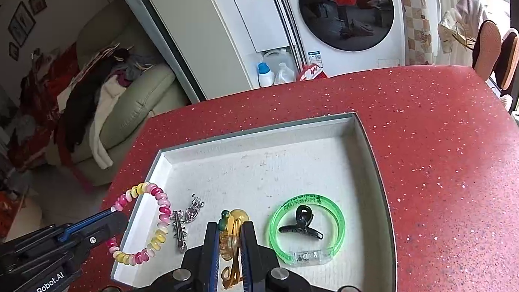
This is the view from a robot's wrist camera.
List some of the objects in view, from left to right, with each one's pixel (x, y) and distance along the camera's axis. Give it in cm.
- silver hair clip: [180, 218]; 28.6 cm
- black hair claw clip: [304, 214]; 20.9 cm
- green plastic bracelet: [317, 257]; 18.9 cm

